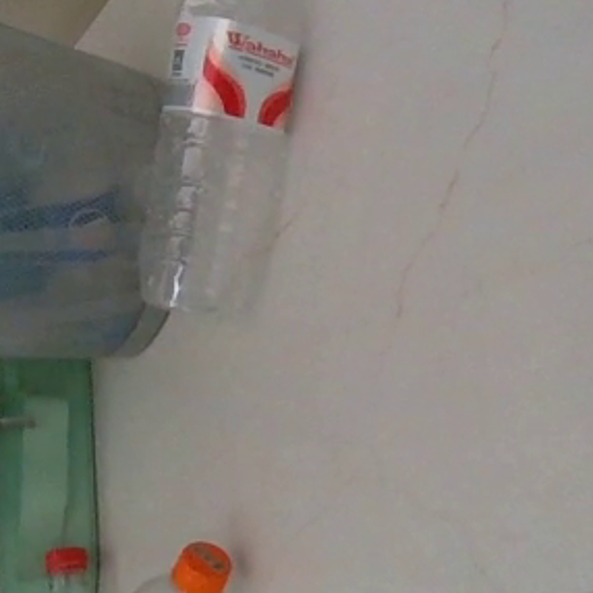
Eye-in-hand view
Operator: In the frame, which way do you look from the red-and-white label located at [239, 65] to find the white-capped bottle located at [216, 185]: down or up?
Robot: Down.
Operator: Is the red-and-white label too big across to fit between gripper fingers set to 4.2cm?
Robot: Yes.
